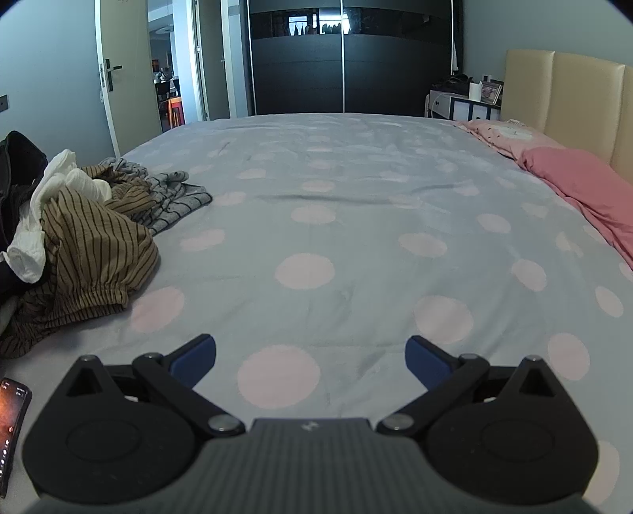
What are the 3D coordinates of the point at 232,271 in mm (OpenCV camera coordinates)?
(-102, 5, 369)

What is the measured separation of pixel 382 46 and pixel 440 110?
0.792 metres

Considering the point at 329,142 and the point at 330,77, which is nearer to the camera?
the point at 329,142

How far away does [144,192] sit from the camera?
1.402 ft

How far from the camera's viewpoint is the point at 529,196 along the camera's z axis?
57.3cm

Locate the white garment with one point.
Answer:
(36, 222)

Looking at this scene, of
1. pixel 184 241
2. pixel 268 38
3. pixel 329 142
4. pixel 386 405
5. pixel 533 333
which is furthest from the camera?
pixel 268 38

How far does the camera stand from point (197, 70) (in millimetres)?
2821

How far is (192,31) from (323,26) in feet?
6.238

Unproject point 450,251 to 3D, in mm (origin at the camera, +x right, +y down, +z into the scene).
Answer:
(201, -22, 397)

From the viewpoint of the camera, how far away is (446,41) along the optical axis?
5.576 feet

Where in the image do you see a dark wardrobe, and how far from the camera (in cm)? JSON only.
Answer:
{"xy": [348, 59], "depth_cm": 190.6}

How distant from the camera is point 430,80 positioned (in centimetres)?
190.4

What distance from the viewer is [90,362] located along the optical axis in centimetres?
6.8

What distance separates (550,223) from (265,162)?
69.7 cm

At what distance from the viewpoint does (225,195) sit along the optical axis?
558 millimetres

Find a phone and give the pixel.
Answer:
(12, 427)

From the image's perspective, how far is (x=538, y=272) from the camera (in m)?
0.352

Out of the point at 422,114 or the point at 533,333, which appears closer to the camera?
the point at 533,333

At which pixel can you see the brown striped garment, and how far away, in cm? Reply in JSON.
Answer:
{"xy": [91, 253], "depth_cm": 27.2}

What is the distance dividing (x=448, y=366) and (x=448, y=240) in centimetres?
37.6

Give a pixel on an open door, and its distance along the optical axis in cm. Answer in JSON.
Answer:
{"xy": [115, 79], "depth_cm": 142.0}

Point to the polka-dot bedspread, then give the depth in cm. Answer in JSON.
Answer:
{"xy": [356, 237], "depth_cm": 42.7}
